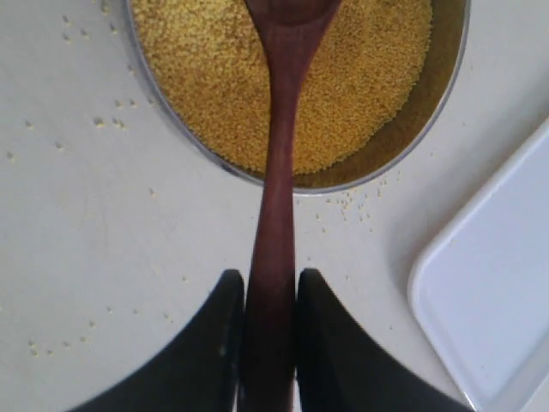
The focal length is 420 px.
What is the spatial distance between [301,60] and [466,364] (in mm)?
293

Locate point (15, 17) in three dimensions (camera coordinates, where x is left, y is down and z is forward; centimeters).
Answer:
(9.8, -6.5, 16.3)

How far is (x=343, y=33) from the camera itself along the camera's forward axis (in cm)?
18.0

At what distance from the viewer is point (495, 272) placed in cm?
31.8

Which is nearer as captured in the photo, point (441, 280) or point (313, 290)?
point (313, 290)

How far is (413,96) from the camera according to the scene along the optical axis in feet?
0.632

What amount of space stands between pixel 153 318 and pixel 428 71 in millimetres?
172

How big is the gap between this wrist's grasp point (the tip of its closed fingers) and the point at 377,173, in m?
0.076

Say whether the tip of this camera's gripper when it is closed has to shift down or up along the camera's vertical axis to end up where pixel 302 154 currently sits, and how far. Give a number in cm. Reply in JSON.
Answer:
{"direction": "up", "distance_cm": 4.6}

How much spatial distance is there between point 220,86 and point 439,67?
0.323 ft

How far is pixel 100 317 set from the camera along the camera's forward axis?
0.195m

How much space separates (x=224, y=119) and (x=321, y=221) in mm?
105

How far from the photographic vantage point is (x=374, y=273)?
0.267m

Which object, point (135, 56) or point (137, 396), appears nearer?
point (137, 396)

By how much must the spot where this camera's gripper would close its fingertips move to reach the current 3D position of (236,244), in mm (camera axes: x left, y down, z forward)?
(18, -3, 100)

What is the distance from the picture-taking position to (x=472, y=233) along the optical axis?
300mm

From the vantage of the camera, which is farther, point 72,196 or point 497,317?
point 497,317

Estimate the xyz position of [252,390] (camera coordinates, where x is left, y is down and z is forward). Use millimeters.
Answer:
(4, 45, 94)

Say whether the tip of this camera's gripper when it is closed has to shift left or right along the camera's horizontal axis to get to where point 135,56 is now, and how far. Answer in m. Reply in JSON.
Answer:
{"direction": "left", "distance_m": 0.039}

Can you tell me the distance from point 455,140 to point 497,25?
80 mm

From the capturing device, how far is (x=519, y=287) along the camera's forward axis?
0.335 metres

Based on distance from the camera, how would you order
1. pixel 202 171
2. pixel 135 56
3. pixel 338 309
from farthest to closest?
1. pixel 202 171
2. pixel 135 56
3. pixel 338 309

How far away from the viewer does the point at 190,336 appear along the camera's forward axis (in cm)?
8.1

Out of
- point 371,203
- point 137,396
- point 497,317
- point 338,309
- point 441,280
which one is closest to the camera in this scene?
point 137,396

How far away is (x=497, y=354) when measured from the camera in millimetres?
336

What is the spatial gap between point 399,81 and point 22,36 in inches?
6.14

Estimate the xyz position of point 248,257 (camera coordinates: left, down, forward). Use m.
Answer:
(0.013, 0.037, 0.225)
